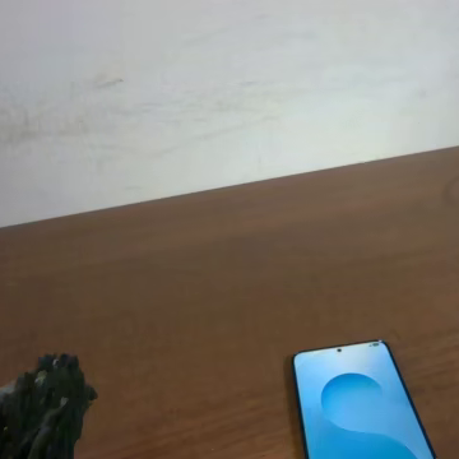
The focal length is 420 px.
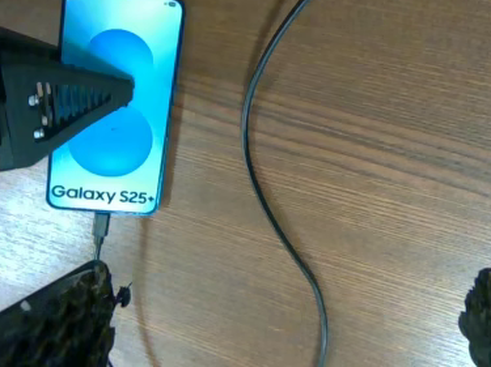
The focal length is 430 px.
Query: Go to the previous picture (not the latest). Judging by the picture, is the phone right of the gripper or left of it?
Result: right
